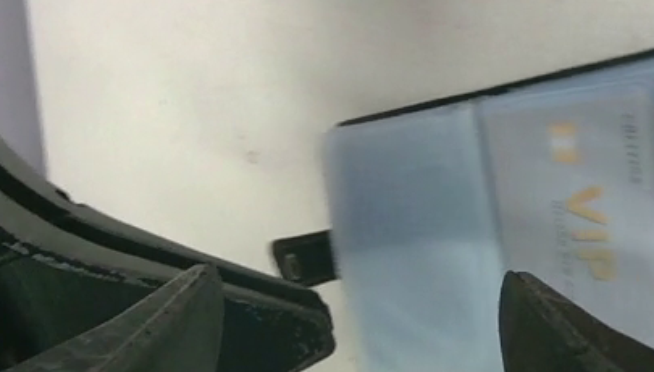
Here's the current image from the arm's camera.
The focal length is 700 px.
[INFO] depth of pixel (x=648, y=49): 18.1 centimetres
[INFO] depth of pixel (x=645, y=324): 18.3 centimetres
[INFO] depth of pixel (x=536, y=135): 20.2 centimetres
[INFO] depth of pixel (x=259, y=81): 32.3 centimetres
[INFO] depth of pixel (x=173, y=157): 40.1 centimetres
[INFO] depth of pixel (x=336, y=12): 27.3 centimetres
